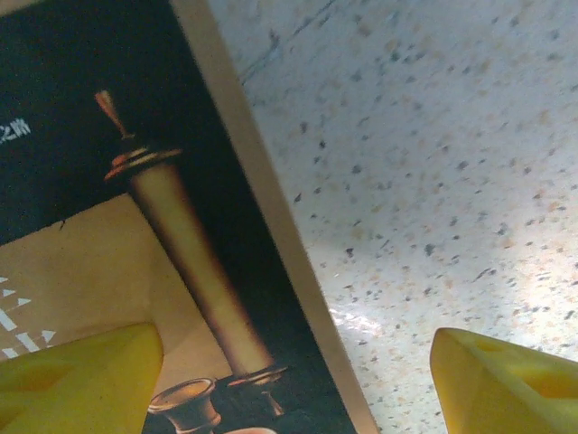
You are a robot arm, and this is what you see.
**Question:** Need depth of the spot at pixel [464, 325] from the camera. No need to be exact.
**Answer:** 5 in

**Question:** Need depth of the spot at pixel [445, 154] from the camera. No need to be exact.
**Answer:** 4 in

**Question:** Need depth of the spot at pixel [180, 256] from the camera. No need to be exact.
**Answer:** 4 in

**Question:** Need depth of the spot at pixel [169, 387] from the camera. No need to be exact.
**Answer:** 4 in

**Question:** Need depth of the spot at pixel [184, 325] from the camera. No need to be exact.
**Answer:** 4 in

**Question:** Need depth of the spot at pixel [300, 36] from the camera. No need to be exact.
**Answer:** 4 in

